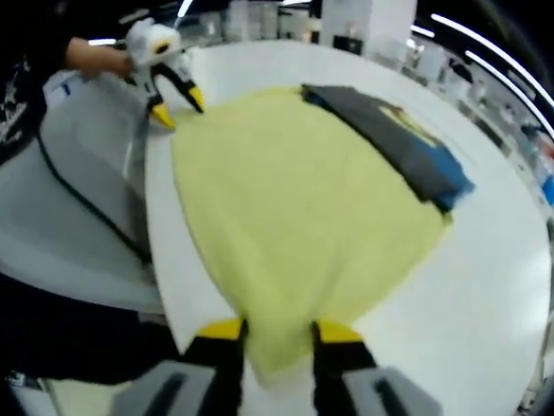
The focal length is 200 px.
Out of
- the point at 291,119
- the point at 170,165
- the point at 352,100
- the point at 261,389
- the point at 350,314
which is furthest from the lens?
the point at 352,100

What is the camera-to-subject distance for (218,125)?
9.92 inches

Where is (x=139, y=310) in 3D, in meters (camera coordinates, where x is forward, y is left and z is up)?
(0.108, 0.103, -0.073)

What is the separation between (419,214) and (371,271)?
95 mm

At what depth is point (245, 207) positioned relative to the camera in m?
0.166

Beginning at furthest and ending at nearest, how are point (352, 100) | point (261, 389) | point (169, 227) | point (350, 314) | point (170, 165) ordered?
point (352, 100) > point (170, 165) > point (169, 227) > point (350, 314) > point (261, 389)

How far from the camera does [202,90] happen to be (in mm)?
364

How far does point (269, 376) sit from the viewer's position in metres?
0.088

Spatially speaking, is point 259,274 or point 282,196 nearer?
point 259,274

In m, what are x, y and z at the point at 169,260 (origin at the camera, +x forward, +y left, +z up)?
(0.135, 0.083, -0.039)

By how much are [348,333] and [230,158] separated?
190 millimetres

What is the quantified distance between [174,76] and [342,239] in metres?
0.346

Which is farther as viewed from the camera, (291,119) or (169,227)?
(291,119)

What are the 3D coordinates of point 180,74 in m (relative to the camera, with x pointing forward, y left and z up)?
(0.248, 0.157, 0.228)

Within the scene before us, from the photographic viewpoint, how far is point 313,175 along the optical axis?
7.53 inches

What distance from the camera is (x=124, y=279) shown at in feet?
0.345

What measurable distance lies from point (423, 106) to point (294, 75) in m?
0.398

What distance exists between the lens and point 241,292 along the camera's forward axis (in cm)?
12.3

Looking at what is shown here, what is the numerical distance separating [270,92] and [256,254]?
0.317 meters

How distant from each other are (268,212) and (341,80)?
487mm

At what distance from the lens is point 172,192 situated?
0.178 m

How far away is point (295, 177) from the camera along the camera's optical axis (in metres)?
0.189
